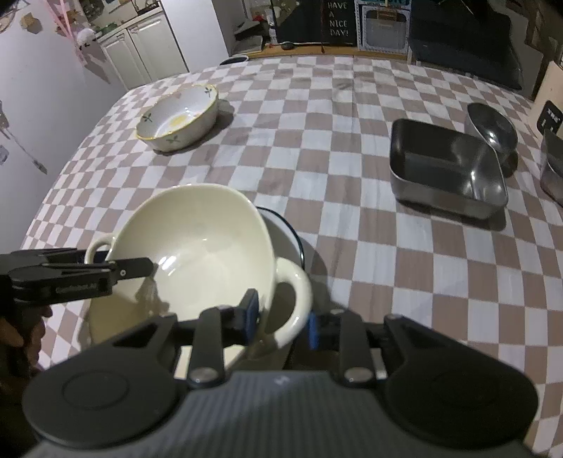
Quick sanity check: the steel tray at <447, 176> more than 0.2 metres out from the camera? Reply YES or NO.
YES.
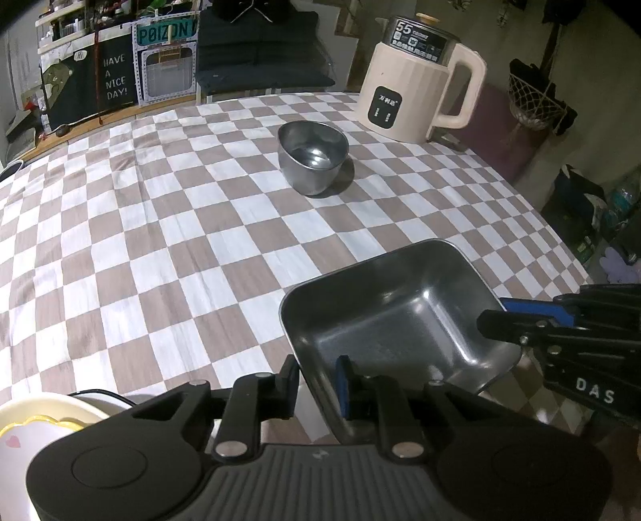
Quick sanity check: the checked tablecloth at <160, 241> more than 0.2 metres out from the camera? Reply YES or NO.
YES.
